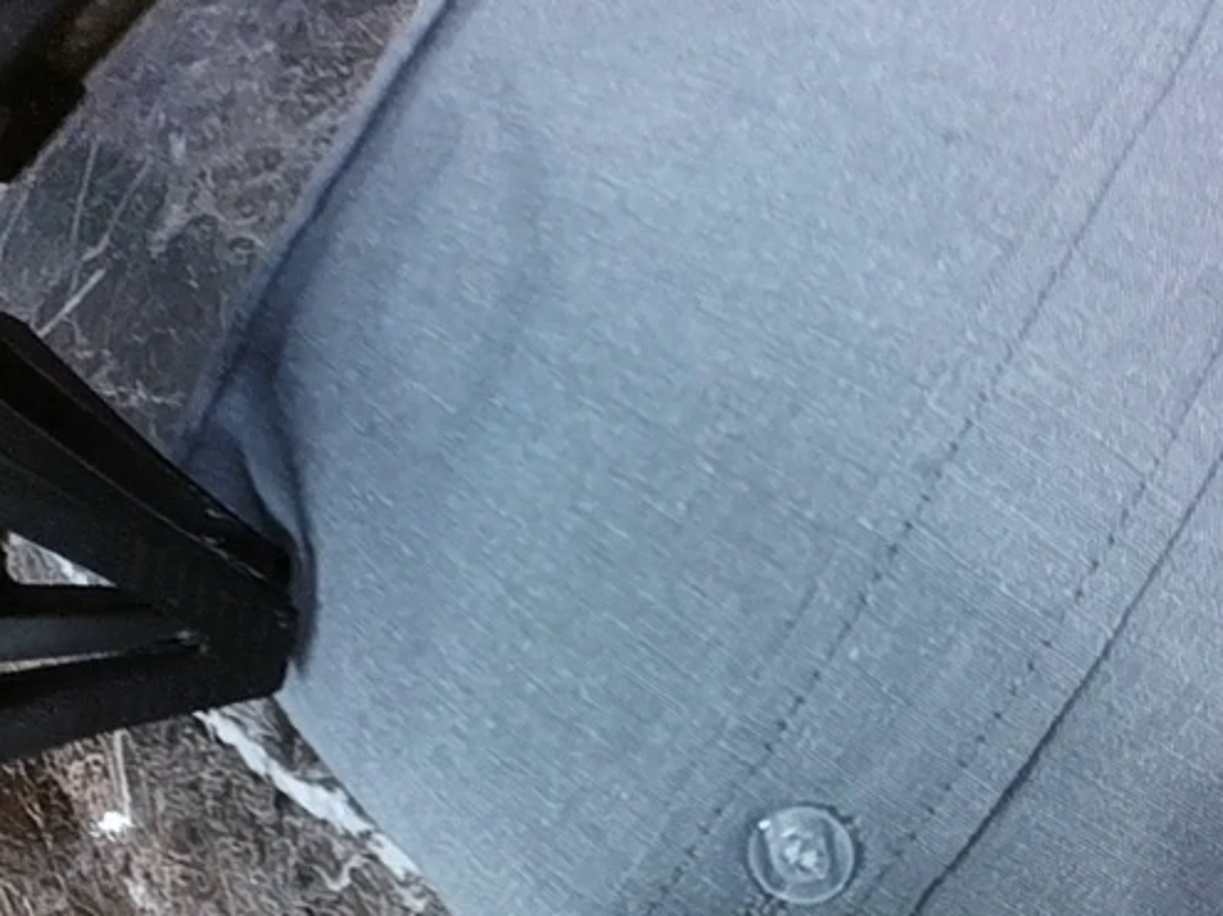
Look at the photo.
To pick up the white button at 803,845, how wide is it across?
1.3 centimetres.
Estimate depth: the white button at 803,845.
9.5 centimetres.
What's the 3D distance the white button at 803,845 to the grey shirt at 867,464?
4.5 centimetres.
